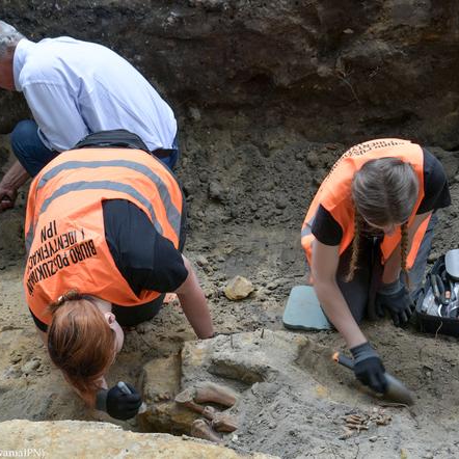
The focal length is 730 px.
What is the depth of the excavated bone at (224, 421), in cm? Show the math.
Edge pixels: (211, 423), (237, 423)
Actual size: about 8.1 cm
Apparent size = 237 - 211 = 26 px
Distance = focal length * actual size / apparent size = 730 * 8.1 / 26 = 227.4 cm
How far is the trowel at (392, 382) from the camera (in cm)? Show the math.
Edge pixels: (338, 352), (412, 405)
Actual size: about 30.5 cm
Apparent size = sqrt((412 - 338)^2 + (405 - 352)^2) = 91 px
Distance = focal length * actual size / apparent size = 730 * 30.5 / 91 = 244.7 cm
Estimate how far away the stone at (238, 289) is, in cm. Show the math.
Edge pixels: (225, 296), (251, 281)
Actual size: about 13.3 cm
Apparent size = sqrt((251 - 225)^2 + (296 - 281)^2) = 30 px
Distance = focal length * actual size / apparent size = 730 * 13.3 / 30 = 323.6 cm
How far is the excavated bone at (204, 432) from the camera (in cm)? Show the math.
Edge pixels: (190, 429), (222, 438)
Actual size: about 10.4 cm
Apparent size = sqrt((222 - 190)^2 + (438 - 429)^2) = 33 px
Distance = focal length * actual size / apparent size = 730 * 10.4 / 33 = 230.1 cm
